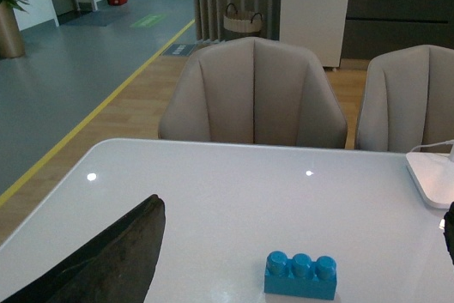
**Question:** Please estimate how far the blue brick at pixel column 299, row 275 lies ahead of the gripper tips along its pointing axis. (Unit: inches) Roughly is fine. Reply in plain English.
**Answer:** Ignoring sideways offset, the blue brick at pixel column 299, row 275 is ahead of the fingertips along the approach axis by 9 in.

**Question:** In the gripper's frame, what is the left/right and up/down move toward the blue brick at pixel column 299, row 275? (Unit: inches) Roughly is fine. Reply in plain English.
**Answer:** In the end effector's frame, pointing the fingers straight at the blue brick at pixel column 299, row 275 calls for a shift of 1 in to the right and 12 in down.

